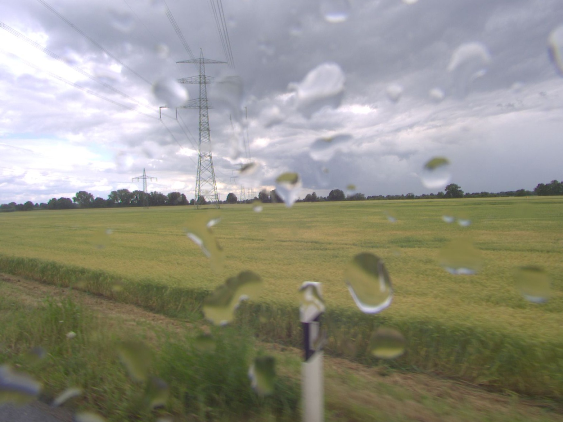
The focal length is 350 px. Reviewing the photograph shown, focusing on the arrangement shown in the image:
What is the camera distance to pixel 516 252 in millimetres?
14297

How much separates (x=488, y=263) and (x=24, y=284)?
15525 mm

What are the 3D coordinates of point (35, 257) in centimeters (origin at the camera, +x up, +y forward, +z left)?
(-175, 1396, 949)

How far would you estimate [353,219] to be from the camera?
47848 mm

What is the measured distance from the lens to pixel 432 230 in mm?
27135

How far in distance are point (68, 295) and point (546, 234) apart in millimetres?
25921

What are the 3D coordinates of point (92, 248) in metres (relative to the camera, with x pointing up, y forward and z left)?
(-1.94, 19.22, 10.10)

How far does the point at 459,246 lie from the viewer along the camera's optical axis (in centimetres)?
1664

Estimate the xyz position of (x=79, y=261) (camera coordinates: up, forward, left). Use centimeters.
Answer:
(-185, 1365, 768)

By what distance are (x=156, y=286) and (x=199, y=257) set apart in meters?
5.73

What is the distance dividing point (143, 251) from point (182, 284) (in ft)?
32.0

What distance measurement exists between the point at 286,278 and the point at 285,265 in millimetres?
2363

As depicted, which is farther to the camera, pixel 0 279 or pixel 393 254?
pixel 393 254

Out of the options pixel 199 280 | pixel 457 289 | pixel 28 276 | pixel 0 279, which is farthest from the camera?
pixel 28 276

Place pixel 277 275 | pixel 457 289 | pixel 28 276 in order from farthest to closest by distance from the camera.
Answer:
1. pixel 28 276
2. pixel 277 275
3. pixel 457 289

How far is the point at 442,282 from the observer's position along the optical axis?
9479mm

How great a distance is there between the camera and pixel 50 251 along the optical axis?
58.3ft

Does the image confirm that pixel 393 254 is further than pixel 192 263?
Yes

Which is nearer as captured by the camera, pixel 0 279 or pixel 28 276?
pixel 0 279

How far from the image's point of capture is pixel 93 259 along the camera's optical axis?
14413mm

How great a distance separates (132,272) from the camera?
35.2 ft

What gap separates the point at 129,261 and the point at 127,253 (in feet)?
11.4

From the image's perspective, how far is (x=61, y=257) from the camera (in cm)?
1449
